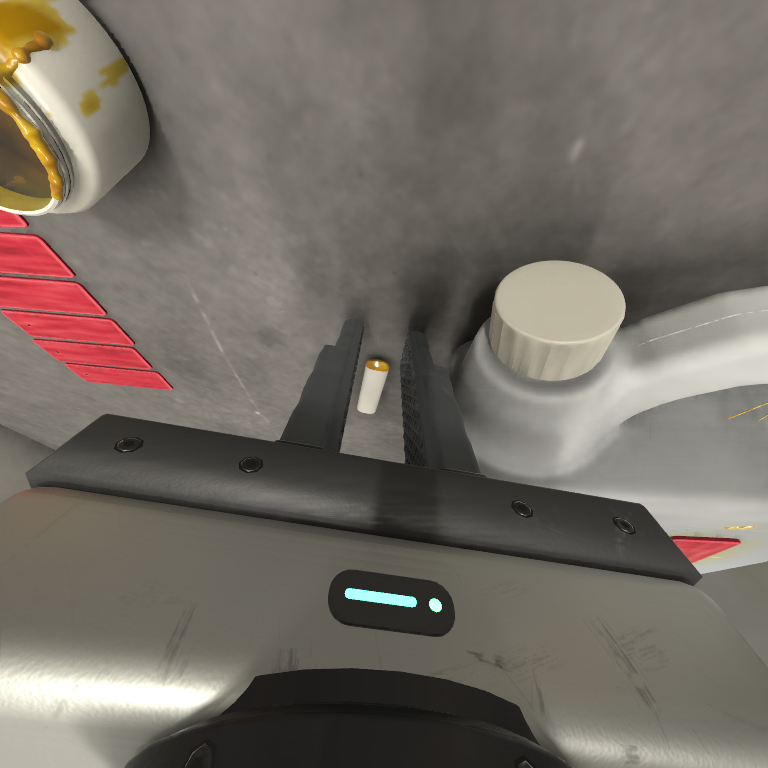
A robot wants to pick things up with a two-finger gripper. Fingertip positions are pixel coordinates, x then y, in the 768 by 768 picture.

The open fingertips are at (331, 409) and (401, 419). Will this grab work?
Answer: No

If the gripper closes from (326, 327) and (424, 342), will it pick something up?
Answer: No

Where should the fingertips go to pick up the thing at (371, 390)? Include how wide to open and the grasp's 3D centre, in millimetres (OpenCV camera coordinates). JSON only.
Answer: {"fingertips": [[348, 378], [397, 387]], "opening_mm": 38, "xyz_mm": [-9, 0, 265]}

